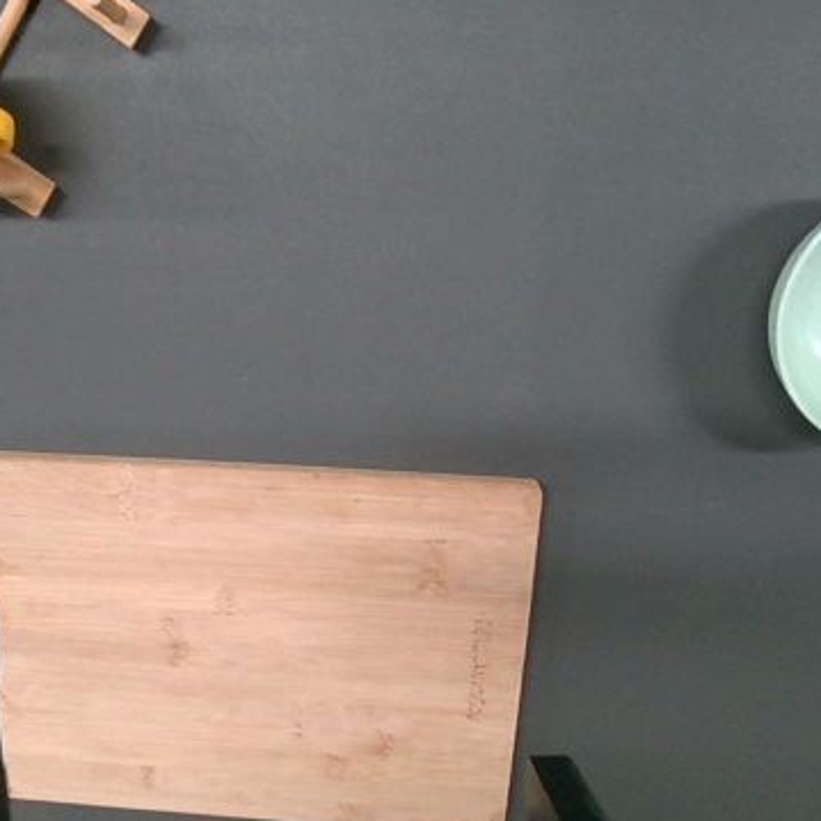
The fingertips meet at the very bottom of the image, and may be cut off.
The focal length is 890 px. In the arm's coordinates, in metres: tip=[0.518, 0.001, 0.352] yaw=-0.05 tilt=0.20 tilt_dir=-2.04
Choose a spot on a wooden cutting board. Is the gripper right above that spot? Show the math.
Wooden cutting board: pixel (241, 641)
Going straight down, the gripper lands at: (360, 419)
Gap right in the image: about -0.074 m
Gap up in the image: about -0.136 m
Image right, in the arm's axes = (cos(yaw), sin(yaw)) = (cos(-0.05), sin(-0.05)) = (0.999, -0.050)
Image up, in the arm's axes = (-sin(yaw), cos(yaw)) = (0.050, 0.999)
Move = gap right * image right + gap up * image up = -0.074 * (0.999, -0.050) + (-0.136) * (0.050, 0.999) = (-0.081, -0.132) m
New position = tip + move = (0.518, 0.001) + (-0.081, -0.132) = (0.437, -0.131) m
Length of the move = sqrt((-0.081)^2 + (-0.132)^2) = 0.155 m
Lined up (within 0.02 m)? 0.155 >= 0.02, so no
